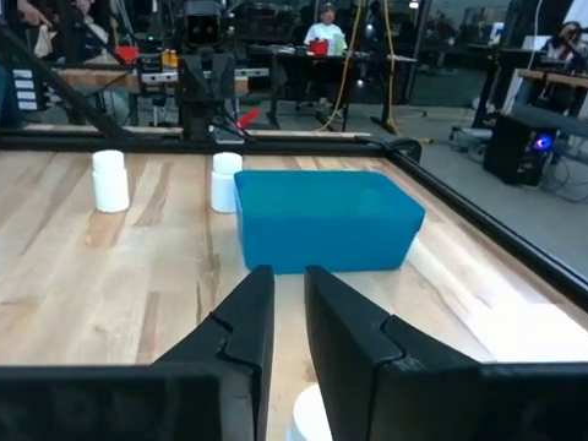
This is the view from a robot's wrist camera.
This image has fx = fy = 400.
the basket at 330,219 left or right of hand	Right.
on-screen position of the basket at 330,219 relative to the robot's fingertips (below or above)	Above.
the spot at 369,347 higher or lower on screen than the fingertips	Lower.
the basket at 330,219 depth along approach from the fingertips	26.1 centimeters.
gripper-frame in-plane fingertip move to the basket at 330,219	Right 5.8 centimeters, then down 7.9 centimeters.
